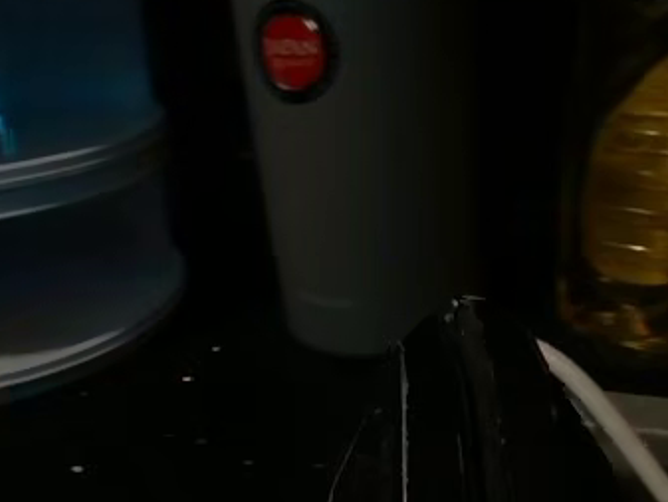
As far as I can tell, the surface at column 407, row 381 is 8.5 centimetres from the camera.
The surface at column 663, row 477 lies at a distance from the surface at column 125, row 334 of about 27.7 centimetres.
The surface at column 458, row 145 is at a depth of 38.9 centimetres.
The surface at column 663, row 477 lies at roughly 36.2 centimetres from the camera.
Looking through the camera, the surface at column 450, row 185 is about 39.3 centimetres away.
The segment joining the surface at column 613, row 362 and the surface at column 450, row 185 has a length of 12.8 centimetres.
The picture puts the surface at column 36, row 185 at a depth of 38.0 centimetres.
The z-distance from the camera to the surface at column 613, row 362 is 41.3 centimetres.
